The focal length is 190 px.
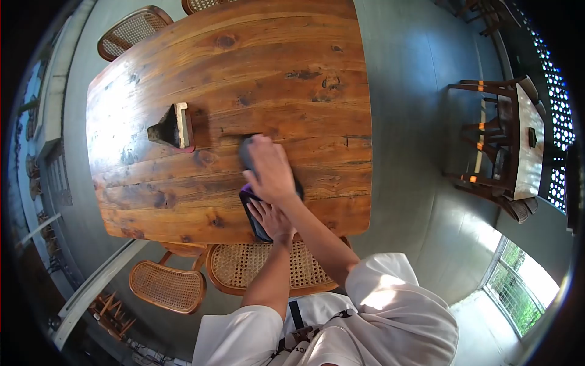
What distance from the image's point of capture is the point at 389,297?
22.0 cm

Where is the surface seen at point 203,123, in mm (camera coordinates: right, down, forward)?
(-250, -174, 453)

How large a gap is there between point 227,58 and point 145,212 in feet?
1.92

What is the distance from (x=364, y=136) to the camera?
0.48 m

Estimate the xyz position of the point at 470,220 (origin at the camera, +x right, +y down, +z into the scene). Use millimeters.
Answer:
(2045, 400, 1404)

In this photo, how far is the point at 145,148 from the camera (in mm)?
460

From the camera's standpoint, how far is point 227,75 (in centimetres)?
41.5

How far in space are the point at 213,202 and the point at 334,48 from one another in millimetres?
562

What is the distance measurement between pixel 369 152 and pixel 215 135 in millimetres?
429

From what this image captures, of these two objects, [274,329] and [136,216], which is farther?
[136,216]

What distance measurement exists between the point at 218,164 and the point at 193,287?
0.60m

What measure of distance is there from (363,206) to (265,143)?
13.30 inches

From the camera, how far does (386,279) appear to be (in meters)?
0.26

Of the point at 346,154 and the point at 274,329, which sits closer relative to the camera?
the point at 274,329

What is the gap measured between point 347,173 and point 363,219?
160 mm

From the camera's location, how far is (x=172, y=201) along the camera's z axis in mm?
515

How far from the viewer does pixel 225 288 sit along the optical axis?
512 mm

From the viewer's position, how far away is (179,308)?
0.58 metres

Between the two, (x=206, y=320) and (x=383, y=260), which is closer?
(x=206, y=320)

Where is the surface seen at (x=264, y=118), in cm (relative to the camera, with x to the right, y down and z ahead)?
(-7.8, -17.5, 45.9)

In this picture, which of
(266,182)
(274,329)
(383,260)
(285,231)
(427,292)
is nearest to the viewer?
(427,292)

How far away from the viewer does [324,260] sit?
15.33 inches

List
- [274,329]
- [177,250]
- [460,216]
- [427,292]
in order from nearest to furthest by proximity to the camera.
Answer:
[427,292], [274,329], [177,250], [460,216]
